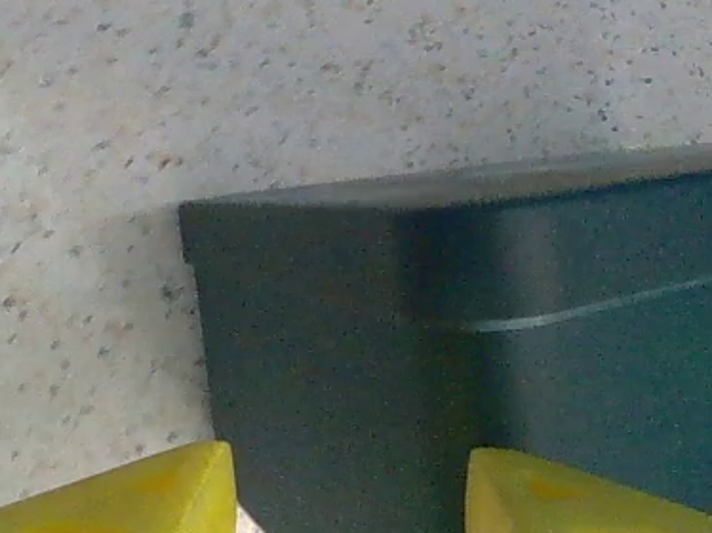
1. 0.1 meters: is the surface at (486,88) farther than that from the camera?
yes
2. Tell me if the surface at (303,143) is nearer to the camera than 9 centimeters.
no
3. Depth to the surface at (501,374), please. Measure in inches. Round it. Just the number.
4
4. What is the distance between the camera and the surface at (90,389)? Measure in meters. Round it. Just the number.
0.19
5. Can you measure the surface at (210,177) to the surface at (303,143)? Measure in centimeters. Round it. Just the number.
3
